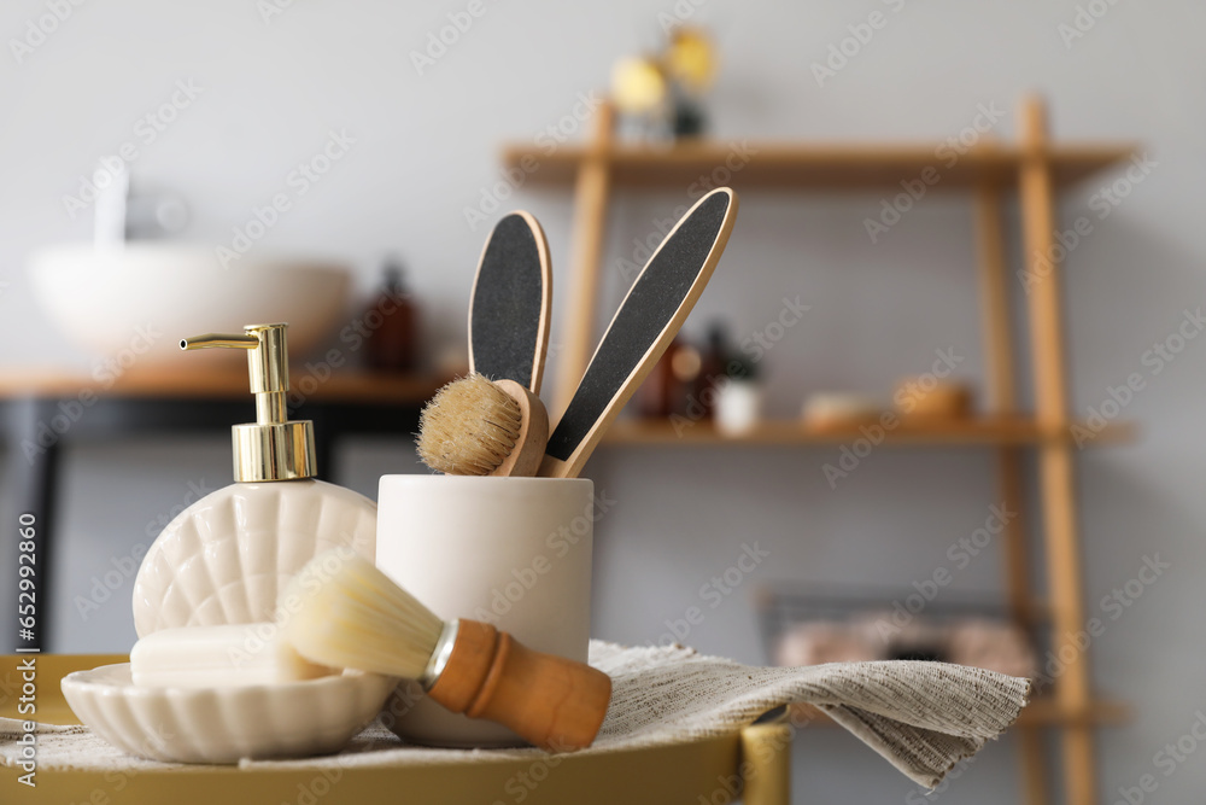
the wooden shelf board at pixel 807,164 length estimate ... 746 mm
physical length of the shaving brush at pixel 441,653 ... 119 mm
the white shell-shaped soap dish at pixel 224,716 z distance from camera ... 552 mm
